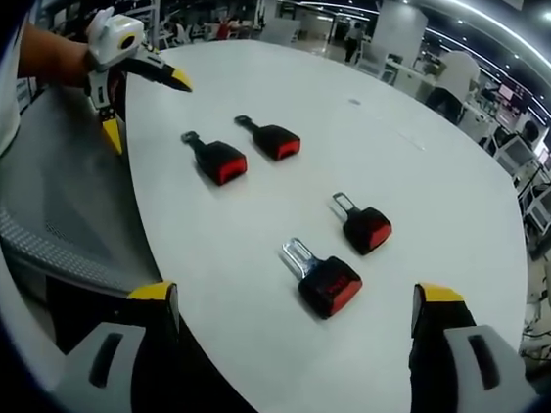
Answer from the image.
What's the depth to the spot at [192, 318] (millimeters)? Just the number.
163

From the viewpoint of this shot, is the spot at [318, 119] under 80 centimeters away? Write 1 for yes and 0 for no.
1

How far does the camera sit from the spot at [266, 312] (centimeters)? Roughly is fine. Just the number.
18

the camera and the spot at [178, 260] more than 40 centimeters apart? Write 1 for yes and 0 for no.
0

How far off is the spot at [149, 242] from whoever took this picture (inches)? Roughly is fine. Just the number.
8

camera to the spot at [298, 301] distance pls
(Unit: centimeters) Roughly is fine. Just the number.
19

